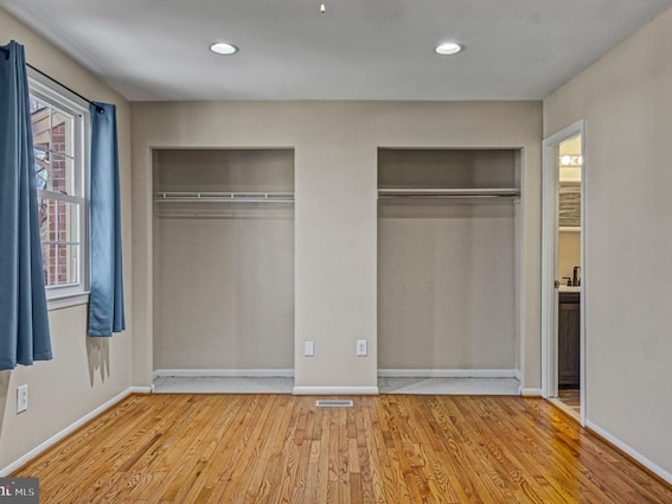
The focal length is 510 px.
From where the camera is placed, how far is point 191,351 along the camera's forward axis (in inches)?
191

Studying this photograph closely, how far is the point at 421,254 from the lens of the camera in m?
4.86

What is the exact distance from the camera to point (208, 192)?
4.72 meters

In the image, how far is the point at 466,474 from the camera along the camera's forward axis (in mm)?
2741

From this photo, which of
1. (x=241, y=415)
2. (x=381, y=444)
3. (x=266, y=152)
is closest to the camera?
(x=381, y=444)

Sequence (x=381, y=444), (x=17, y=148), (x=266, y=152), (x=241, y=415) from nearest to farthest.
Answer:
(x=17, y=148) → (x=381, y=444) → (x=241, y=415) → (x=266, y=152)

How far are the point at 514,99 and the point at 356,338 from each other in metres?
2.39

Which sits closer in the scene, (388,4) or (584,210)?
(388,4)

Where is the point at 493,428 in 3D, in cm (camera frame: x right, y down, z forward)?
(108, 121, 349)

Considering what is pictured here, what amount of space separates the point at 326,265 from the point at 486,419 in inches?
67.5

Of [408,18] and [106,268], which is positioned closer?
[408,18]

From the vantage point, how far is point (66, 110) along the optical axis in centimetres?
344

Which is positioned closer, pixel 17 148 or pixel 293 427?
pixel 17 148

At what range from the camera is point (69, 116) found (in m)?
3.52

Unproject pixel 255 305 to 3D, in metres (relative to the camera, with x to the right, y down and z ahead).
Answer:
(-0.77, 0.51, 4.86)

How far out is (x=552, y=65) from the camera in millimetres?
3469

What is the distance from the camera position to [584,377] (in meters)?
3.49

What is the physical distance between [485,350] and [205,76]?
135 inches

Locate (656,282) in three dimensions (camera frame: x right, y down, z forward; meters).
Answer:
(1.73, 0.17, 2.76)

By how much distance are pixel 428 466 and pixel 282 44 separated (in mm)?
2628

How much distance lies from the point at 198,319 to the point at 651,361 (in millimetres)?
3657

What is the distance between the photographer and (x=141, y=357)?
4.35m

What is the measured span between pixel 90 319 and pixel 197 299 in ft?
4.37
